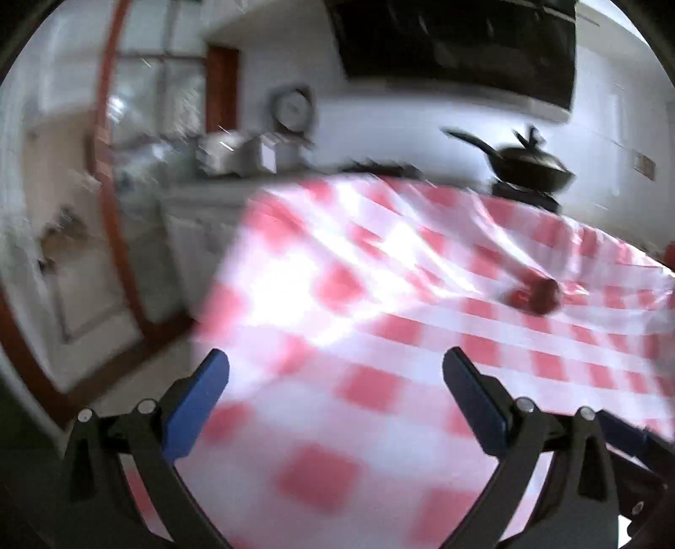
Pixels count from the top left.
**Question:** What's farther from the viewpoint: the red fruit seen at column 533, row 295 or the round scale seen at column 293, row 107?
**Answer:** the round scale

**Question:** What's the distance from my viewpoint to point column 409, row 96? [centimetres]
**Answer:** around 83.0 centimetres

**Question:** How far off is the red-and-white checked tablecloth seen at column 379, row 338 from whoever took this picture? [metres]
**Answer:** around 0.322 metres

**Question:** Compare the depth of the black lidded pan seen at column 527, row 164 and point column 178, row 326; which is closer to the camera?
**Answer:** the black lidded pan seen at column 527, row 164

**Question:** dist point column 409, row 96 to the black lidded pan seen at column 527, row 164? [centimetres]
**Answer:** around 59.8 centimetres

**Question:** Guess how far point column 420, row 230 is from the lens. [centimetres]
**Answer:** around 45.6 centimetres

